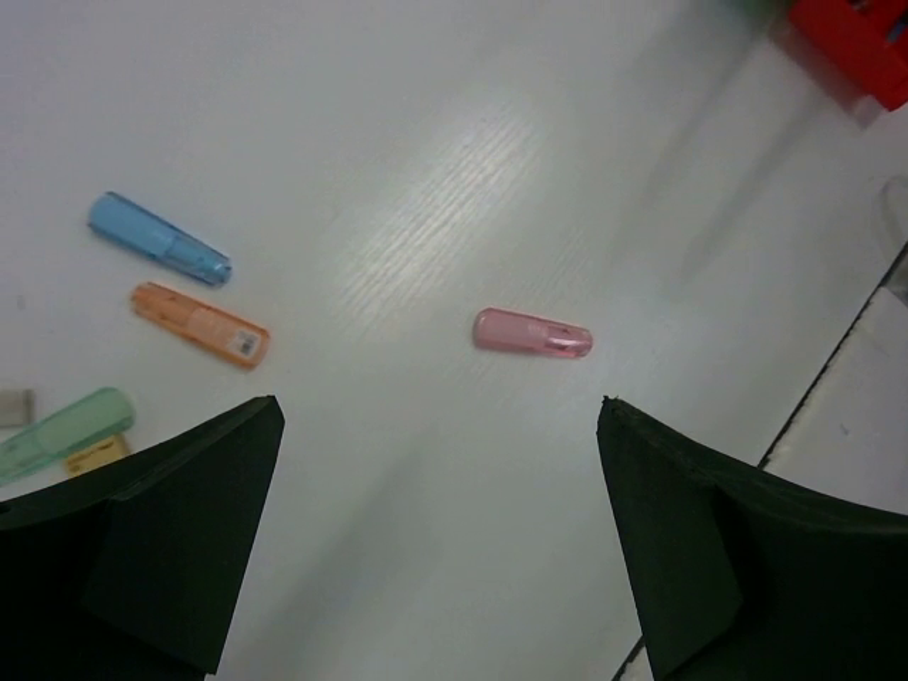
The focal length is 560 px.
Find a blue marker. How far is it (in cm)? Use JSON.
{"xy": [158, 237], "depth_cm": 33.4}
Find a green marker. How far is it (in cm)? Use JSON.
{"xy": [64, 432], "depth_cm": 32.0}
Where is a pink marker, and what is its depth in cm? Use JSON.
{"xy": [532, 334], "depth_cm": 38.7}
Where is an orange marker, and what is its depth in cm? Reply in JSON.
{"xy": [200, 324], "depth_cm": 33.9}
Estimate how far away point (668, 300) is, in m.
0.42
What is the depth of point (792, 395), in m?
0.44
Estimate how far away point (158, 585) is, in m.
0.09
